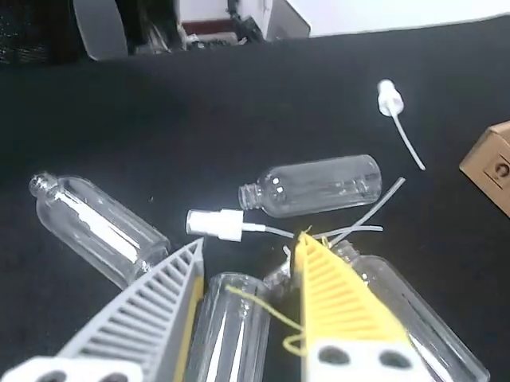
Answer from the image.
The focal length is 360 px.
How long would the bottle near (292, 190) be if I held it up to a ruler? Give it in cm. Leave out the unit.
11.5

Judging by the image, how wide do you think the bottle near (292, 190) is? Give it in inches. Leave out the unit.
1.6

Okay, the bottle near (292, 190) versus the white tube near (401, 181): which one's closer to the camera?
bottle

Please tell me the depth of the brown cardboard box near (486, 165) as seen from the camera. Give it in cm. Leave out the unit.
32.4

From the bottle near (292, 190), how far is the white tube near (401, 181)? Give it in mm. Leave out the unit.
122

